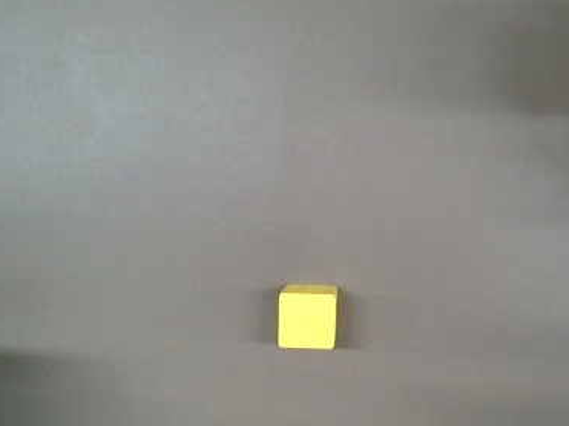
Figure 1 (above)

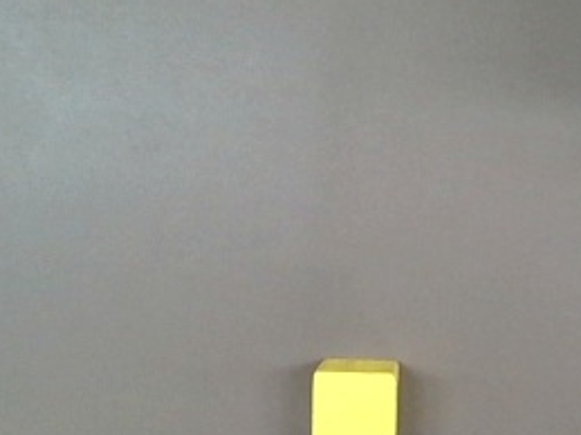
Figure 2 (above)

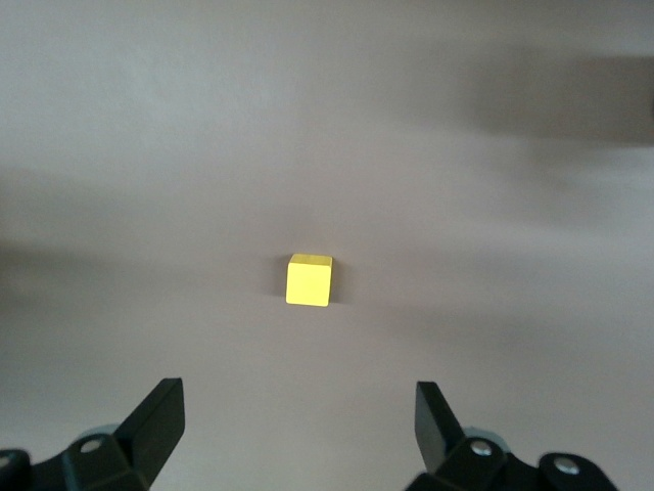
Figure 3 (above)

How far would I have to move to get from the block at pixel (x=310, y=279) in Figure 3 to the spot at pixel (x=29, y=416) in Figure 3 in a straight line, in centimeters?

48.0 cm

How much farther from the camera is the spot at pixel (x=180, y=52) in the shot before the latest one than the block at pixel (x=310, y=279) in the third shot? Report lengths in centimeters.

12.4 cm

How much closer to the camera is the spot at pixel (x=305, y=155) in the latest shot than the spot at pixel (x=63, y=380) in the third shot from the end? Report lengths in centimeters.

12.3 cm

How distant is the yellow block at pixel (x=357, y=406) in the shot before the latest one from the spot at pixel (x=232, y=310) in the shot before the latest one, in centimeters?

11.4 cm

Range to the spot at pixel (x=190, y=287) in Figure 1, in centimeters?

57.9 cm

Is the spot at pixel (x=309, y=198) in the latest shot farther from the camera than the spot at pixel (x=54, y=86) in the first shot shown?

No

